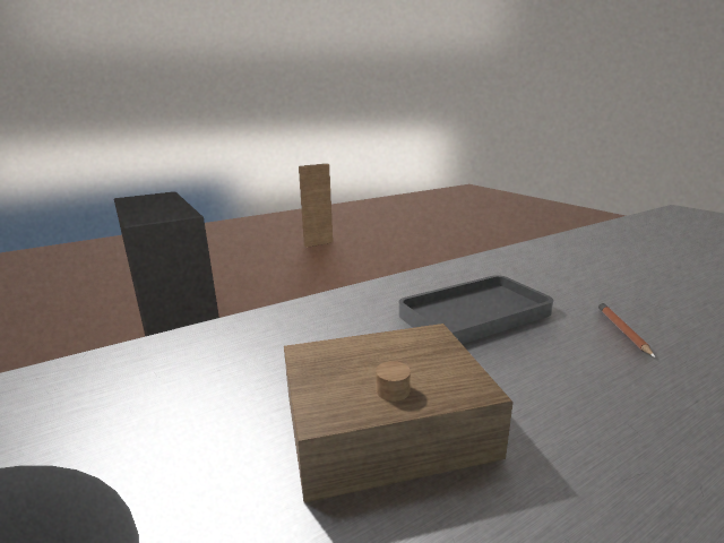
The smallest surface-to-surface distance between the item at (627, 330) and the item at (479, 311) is 6 centimeters.
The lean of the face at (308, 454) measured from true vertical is 0°.
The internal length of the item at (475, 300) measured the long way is 15 centimeters.
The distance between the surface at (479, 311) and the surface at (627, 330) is 15 centimeters.
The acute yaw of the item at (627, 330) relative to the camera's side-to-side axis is 87°.
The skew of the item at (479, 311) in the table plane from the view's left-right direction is 27°.
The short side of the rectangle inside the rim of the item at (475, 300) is 8 centimeters.
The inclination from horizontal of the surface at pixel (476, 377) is 0°.
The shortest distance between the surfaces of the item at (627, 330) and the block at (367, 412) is 20 centimeters.
